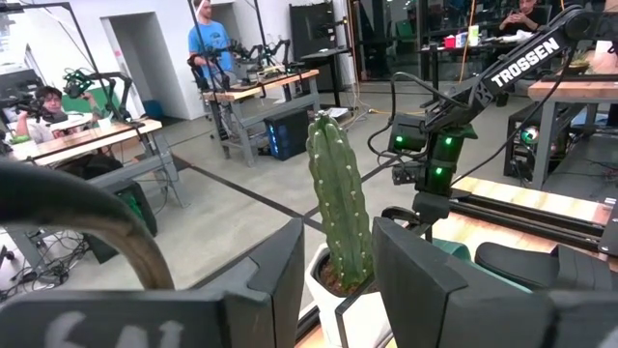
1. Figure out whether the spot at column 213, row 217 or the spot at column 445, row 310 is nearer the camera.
the spot at column 445, row 310
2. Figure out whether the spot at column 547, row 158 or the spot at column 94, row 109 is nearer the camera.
the spot at column 547, row 158
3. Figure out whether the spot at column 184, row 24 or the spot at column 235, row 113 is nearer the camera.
the spot at column 235, row 113
